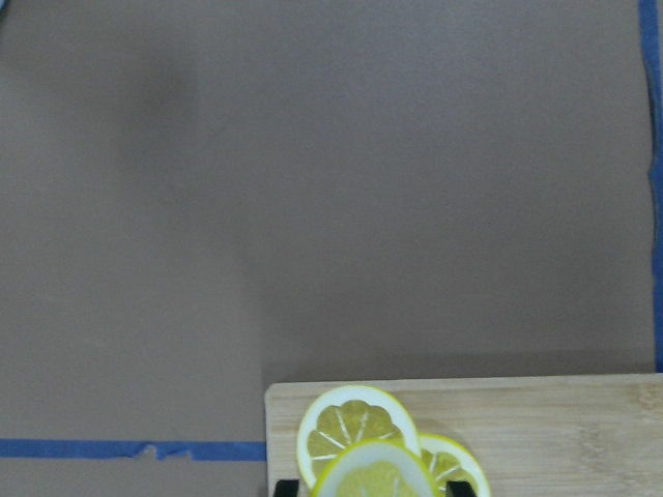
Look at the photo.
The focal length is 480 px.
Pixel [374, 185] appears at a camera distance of 257 millimeters.
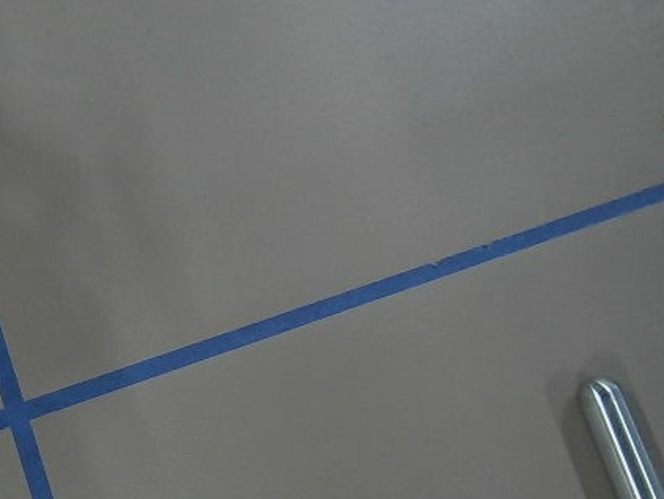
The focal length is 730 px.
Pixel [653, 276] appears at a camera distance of 425 millimeters.
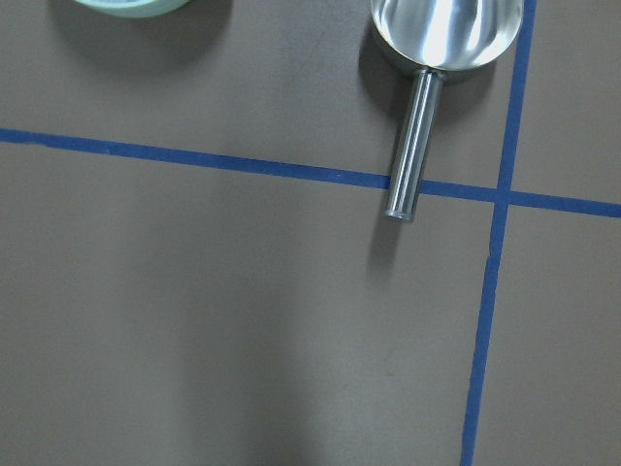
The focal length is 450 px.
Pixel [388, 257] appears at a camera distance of 323 millimeters.
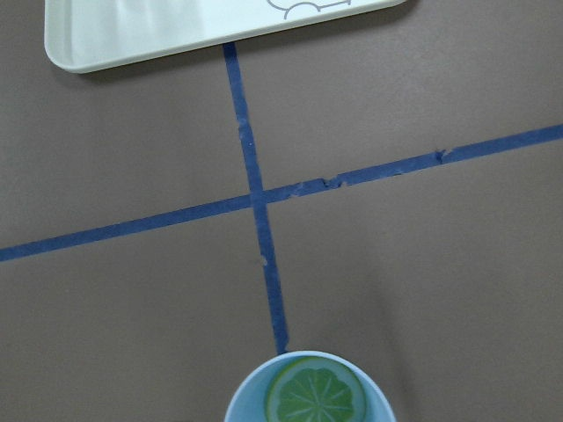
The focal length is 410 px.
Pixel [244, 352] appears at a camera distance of 270 millimeters.
